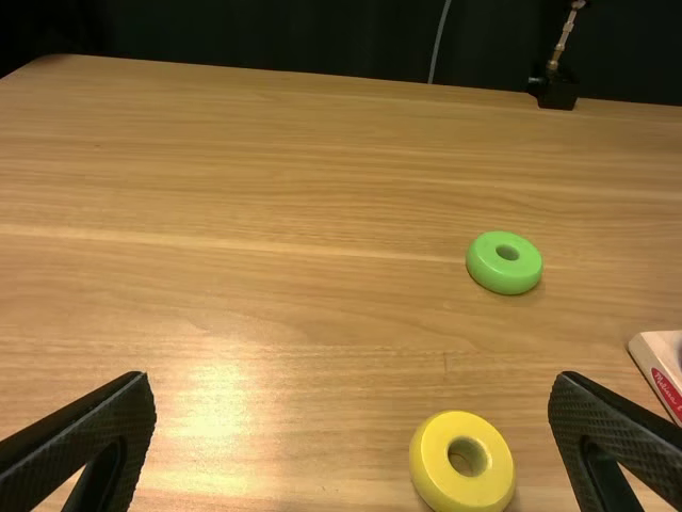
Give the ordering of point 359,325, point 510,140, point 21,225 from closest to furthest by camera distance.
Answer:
point 359,325 → point 21,225 → point 510,140

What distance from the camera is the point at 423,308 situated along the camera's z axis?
0.912 ft

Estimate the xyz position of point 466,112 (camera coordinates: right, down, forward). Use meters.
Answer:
(0.150, -0.175, 0.515)

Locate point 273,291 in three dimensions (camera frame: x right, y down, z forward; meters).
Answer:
(-0.048, 0.025, 0.279)

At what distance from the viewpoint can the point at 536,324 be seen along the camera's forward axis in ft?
0.899

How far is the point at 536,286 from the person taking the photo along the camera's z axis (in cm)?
30.0

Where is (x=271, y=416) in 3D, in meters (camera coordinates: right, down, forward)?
(-0.038, 0.084, 0.216)

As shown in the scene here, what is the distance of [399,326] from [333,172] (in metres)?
0.182

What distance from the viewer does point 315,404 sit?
223 mm

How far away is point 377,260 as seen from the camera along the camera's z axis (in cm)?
30.8

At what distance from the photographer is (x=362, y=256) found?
31.1 centimetres

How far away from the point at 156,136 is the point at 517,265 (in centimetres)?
35.9

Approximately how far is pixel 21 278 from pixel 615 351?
38.7 centimetres

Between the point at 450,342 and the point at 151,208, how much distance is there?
0.821 feet

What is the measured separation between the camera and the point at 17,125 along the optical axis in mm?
414

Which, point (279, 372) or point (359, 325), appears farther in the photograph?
point (359, 325)

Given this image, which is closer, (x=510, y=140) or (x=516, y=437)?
(x=516, y=437)

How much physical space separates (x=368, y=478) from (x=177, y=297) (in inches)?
6.33

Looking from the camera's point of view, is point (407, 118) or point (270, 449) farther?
point (407, 118)

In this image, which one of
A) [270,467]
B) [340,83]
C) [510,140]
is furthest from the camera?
[340,83]

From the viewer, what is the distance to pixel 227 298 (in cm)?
27.2

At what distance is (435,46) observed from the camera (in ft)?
1.879

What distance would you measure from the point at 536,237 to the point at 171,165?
32.7 cm
